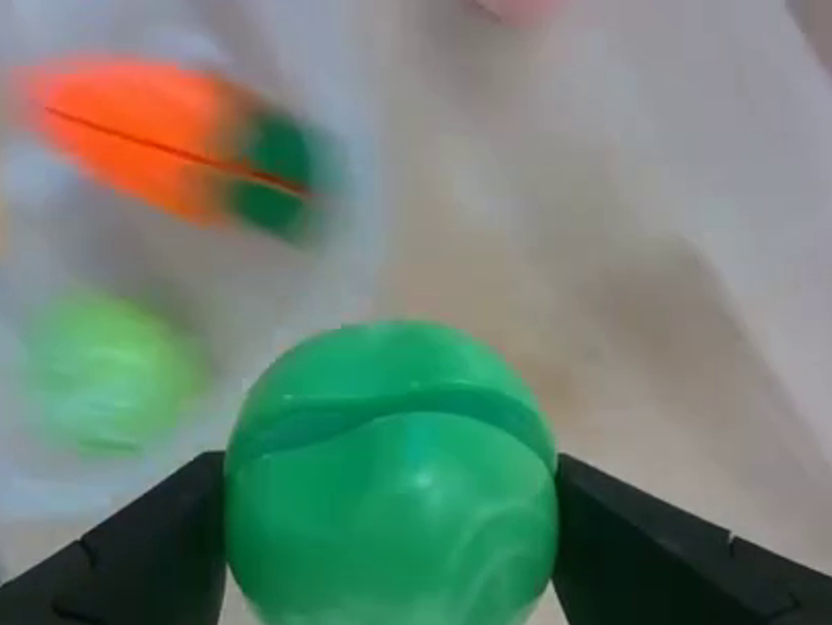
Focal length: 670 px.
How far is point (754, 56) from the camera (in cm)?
16.3
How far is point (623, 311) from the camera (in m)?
0.18
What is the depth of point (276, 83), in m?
0.20
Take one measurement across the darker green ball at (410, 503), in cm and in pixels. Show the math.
Real size: about 4.4 cm
Edges: (227, 503), (557, 503)
Apparent size = 557 - 227 = 330 px
